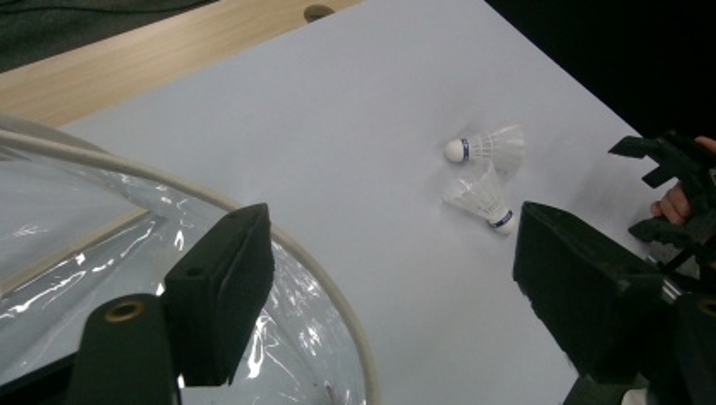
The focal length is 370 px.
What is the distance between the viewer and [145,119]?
360 millimetres

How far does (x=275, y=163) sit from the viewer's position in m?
0.38

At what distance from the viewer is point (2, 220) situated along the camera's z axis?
0.969ft

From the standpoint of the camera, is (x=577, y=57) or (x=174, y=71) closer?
(x=174, y=71)

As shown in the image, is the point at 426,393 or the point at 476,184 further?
the point at 476,184

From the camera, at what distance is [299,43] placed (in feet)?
1.48

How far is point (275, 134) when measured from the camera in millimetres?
391

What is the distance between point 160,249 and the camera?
12.45 inches

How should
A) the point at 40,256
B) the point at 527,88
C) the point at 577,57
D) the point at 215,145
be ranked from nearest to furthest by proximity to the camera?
the point at 40,256 → the point at 215,145 → the point at 527,88 → the point at 577,57

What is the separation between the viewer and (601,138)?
1.712 ft

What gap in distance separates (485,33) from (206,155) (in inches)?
17.30

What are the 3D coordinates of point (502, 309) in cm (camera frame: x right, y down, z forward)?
(14.6, 10.9, 37.5)

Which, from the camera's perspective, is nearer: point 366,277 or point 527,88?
point 366,277

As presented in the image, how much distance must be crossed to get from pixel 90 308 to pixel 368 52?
1.310 ft

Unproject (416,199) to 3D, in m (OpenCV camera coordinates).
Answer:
(0.063, -0.003, 0.403)

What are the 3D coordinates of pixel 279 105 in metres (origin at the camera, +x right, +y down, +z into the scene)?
(-0.086, -0.106, 0.406)

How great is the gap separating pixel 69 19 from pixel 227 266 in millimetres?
1541

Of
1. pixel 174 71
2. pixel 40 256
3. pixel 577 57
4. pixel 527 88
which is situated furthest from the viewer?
pixel 577 57

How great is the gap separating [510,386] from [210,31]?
512 millimetres

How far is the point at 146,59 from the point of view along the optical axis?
412mm

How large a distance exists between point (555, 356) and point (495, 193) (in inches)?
6.80

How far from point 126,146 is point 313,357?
25.7 cm

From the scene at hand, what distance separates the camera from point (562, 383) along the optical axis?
359 mm
